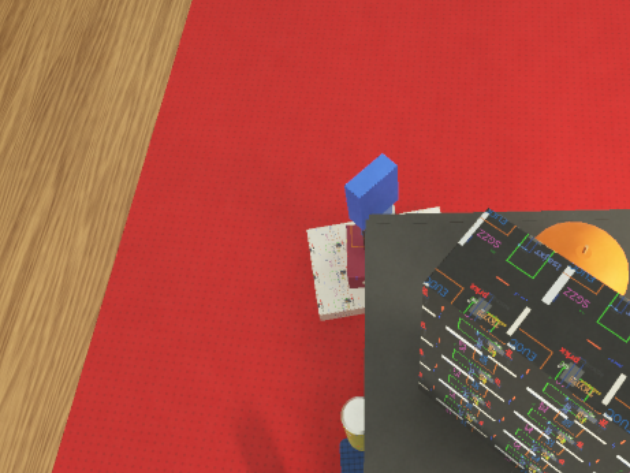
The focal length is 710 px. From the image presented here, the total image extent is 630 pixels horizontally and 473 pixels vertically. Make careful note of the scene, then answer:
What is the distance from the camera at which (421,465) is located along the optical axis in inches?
21.96

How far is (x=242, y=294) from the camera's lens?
125.4cm

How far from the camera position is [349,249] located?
1.185 meters

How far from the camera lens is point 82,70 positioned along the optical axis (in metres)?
2.395

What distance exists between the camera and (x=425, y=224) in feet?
2.132

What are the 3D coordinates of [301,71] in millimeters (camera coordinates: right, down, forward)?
(-28, -340, 1463)

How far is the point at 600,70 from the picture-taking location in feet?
4.527

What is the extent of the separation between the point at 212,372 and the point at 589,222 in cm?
74.0

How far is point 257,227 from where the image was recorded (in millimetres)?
1310

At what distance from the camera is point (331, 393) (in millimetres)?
1158

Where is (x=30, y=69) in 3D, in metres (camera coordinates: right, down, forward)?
(-0.965, -0.569, 2.424)

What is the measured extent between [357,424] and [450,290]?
65.7 centimetres

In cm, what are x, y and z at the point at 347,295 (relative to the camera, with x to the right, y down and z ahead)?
(5.5, 9.9, 119.9)

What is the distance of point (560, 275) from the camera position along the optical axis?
0.380 meters

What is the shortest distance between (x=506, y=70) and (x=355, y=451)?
2.599 ft
